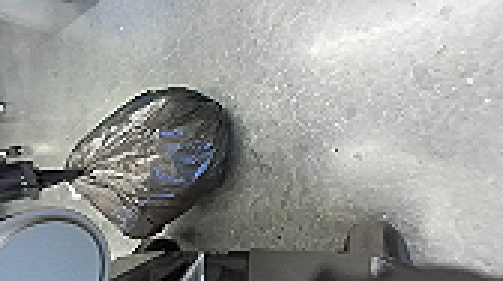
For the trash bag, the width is 31.9cm.
